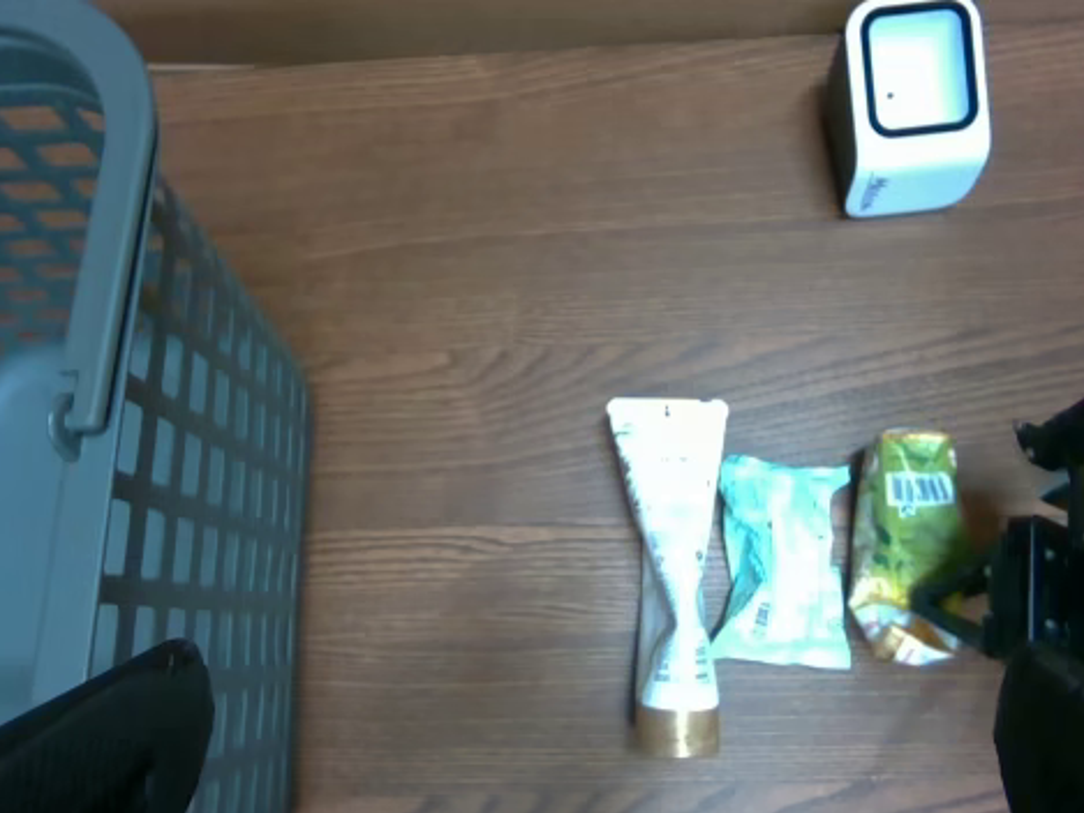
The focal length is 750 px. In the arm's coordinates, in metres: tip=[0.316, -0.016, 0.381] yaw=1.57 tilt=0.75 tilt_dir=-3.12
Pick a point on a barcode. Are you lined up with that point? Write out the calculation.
Barcode: at (914, 488)
Where the gripper would land, going straight down: (598, 653)
Error right in the image: about 0.182 m
Error up in the image: about 0.094 m
Image right, in the arm's axes = (cos(yaw), sin(yaw)) = (cos(1.57), sin(1.57)) = (0.001, 1.000)
Image up, in the arm's axes = (-sin(yaw), cos(yaw)) = (-1.000, 0.001)
Move = error right * image right + error up * image up = 0.182 * (0.001, 1.000) + 0.094 * (-1.000, 0.001) = (-0.094, 0.182) m
Goal = tip + move = (0.316, -0.016) + (-0.094, 0.182) = (0.222, 0.166) m
Length of the move = sqrt((-0.094)^2 + 0.182^2) = 0.205 m
Lined up (within 0.02 m)? 0.205 >= 0.02, so no
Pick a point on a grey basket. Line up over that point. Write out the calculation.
Grey basket: at (82, 414)
Where the gripper would land, going straight down: (598, 653)
Error right in the image: about -0.157 m
Error up in the image: about 0.069 m
Image right, in the arm's axes = (cos(yaw), sin(yaw)) = (cos(1.57), sin(1.57)) = (0.001, 1.000)
Image up, in the arm's axes = (-sin(yaw), cos(yaw)) = (-1.000, 0.001)
Move = error right * image right + error up * image up = -0.157 * (0.001, 1.000) + 0.069 * (-1.000, 0.001) = (-0.069, -0.157) m
Goal = tip + move = (0.316, -0.016) + (-0.069, -0.157) = (0.247, -0.173) m
Length of the move = sqrt((-0.069)^2 + (-0.157)^2) = 0.171 m
Lined up to begin with (within 0.02 m)? 0.171 >= 0.02, so no
